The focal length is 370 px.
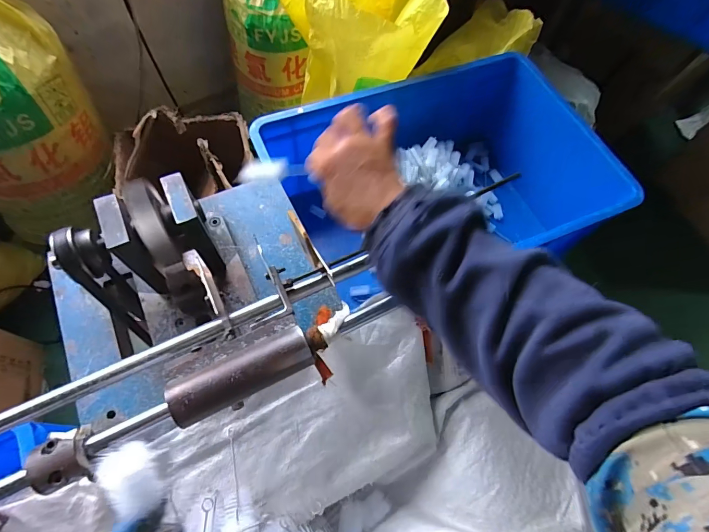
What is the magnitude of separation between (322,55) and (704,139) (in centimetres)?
132.0

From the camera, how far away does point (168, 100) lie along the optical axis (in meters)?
1.102

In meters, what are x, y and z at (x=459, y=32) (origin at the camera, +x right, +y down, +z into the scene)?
(0.268, -0.599, 0.957)

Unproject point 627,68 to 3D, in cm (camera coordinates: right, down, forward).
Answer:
(90.7, -65.6, 124.0)

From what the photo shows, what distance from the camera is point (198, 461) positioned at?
1.260ft

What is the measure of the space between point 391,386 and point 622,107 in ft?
4.905

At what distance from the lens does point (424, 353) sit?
0.420 metres

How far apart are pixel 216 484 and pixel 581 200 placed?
0.764m

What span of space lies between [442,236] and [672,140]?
1.595 m

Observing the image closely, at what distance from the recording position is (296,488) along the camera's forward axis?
375mm

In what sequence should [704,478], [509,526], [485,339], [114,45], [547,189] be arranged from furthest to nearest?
[114,45]
[547,189]
[509,526]
[485,339]
[704,478]

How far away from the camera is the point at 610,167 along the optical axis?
0.669 m

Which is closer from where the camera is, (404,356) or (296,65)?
(404,356)

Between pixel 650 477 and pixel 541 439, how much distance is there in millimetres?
73

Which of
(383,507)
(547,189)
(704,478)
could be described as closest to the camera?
(704,478)

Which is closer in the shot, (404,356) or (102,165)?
(404,356)

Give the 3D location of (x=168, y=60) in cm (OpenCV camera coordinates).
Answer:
(-57.4, -63.1, 114.8)

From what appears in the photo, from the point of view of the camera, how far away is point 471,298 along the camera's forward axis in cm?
27.2

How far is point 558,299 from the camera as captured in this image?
245mm

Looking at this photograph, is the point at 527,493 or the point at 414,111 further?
the point at 414,111

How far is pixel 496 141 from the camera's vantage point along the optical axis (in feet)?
2.942

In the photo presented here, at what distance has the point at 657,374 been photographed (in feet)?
0.664

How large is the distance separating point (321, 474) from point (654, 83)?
59.92 inches
